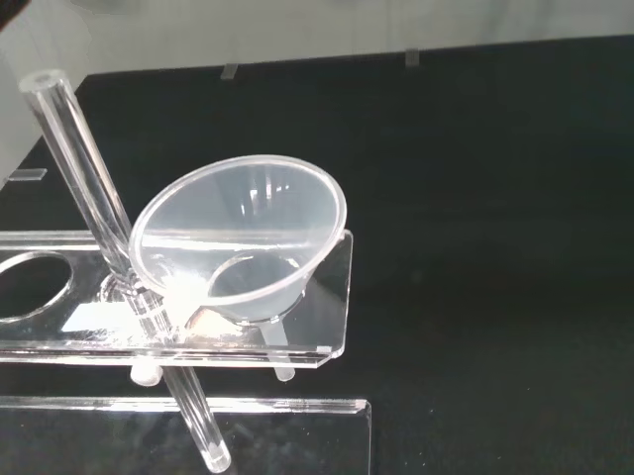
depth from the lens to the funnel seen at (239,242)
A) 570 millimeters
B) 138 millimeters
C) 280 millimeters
C
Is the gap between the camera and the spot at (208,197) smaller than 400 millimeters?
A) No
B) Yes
B
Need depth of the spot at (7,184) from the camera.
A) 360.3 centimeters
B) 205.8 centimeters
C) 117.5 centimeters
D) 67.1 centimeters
D
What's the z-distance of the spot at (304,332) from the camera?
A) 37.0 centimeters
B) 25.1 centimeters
B
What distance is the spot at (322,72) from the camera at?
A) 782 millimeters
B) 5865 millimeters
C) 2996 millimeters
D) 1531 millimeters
A
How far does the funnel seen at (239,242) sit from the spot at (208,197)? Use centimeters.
2.5 centimeters.
